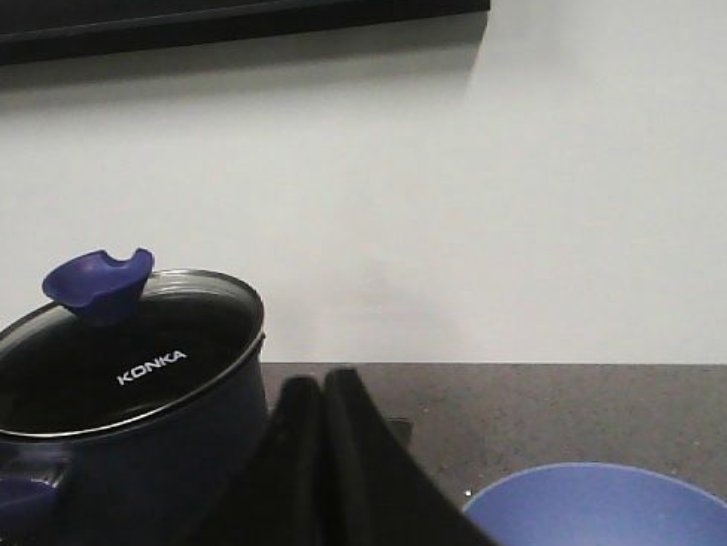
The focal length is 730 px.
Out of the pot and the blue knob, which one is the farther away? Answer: blue knob
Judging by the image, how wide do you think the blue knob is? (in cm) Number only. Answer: 5.7
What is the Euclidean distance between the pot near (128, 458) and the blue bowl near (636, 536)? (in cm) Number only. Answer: 26.6
